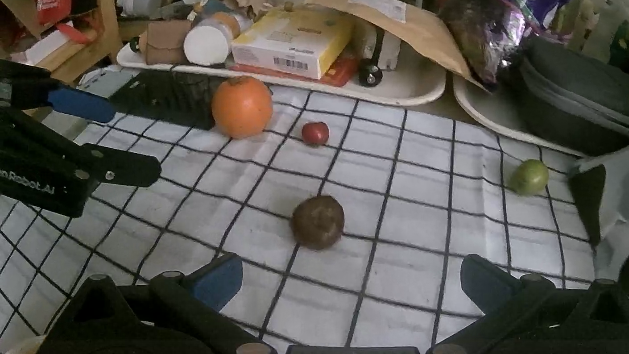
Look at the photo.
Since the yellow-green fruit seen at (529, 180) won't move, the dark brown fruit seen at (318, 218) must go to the right in the image to meet it.
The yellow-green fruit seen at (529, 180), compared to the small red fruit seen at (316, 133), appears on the right side in the image.
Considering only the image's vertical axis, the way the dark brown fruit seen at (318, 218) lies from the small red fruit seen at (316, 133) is down.
